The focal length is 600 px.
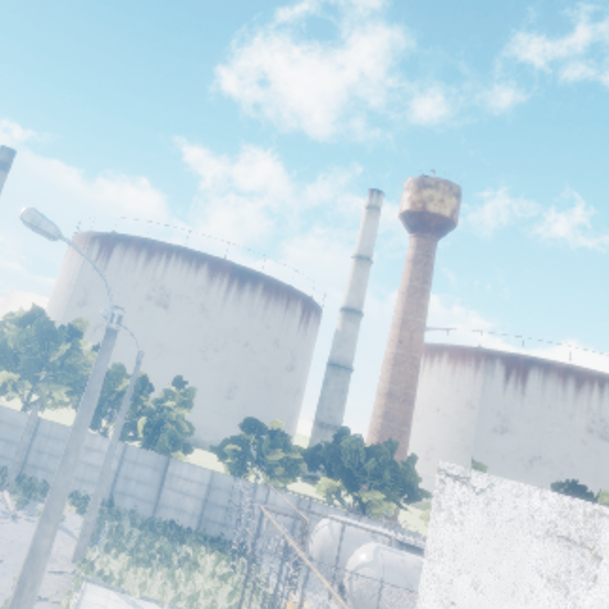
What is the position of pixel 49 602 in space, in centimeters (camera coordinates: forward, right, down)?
(2159, -896, 1004)

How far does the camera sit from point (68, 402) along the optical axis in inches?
1591

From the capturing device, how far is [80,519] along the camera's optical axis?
33466 mm

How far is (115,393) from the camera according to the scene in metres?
48.3

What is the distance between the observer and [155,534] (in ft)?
116

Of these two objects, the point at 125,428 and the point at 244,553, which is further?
the point at 125,428

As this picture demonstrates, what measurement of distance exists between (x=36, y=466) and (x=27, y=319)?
370 inches

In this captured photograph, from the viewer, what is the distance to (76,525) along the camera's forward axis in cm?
3212

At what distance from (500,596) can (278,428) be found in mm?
38561

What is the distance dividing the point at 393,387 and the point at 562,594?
72.2 meters

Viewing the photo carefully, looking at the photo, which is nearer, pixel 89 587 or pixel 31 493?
pixel 89 587

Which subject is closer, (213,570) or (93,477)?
(213,570)

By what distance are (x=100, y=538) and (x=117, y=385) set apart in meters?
15.5

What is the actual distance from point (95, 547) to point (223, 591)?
6210 millimetres

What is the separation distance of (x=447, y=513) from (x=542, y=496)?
210 cm

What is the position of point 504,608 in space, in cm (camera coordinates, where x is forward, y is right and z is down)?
(779, 203, 319)

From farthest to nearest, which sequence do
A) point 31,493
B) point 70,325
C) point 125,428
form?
point 125,428
point 70,325
point 31,493

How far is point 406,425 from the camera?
78.1m

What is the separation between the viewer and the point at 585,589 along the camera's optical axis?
669 cm

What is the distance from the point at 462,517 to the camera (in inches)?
355

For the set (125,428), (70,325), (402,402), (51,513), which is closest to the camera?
(51,513)

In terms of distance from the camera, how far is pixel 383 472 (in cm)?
4603

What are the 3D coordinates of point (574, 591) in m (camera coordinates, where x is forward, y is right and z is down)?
(6.83, 2.41, 2.59)
